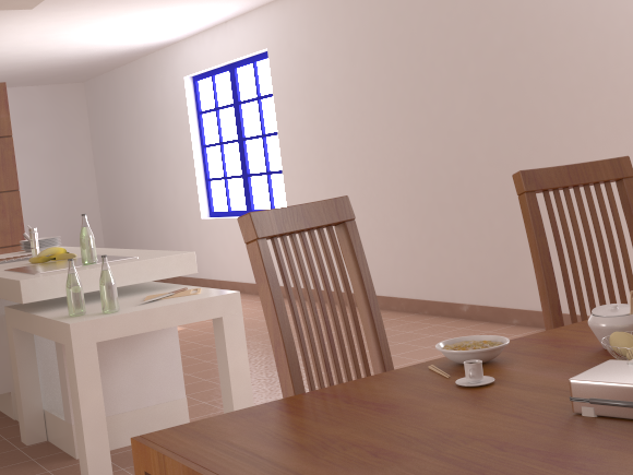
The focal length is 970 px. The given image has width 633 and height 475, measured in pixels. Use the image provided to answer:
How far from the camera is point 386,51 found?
6738 millimetres

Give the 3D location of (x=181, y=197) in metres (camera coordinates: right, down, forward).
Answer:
(-1.40, -0.42, 10.00)

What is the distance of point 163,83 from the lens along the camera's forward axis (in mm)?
10010

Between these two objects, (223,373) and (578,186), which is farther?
(223,373)

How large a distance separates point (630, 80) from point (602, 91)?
0.19 meters

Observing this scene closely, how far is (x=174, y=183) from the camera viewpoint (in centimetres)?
1012

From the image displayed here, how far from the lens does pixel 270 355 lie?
235 inches

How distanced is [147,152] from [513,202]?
564 cm

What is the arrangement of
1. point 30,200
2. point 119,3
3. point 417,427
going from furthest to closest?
point 30,200
point 119,3
point 417,427

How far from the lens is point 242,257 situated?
9.03 metres

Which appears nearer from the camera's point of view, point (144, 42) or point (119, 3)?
point (119, 3)

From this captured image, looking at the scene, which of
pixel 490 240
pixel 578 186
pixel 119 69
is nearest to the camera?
pixel 578 186

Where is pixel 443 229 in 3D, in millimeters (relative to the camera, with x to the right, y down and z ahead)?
(843, -54, 6511)

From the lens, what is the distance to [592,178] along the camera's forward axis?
249 cm

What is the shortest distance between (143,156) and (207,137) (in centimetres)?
133

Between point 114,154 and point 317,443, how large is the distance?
34.3 feet

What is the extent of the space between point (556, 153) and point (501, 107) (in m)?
0.50

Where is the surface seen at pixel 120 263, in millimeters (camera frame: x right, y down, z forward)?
(-871, 117, 4274)

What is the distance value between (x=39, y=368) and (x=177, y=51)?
5.71 metres

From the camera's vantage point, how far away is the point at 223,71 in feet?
29.7

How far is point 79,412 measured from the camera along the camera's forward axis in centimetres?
370

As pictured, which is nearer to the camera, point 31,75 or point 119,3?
point 119,3

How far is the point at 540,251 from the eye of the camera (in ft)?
7.84
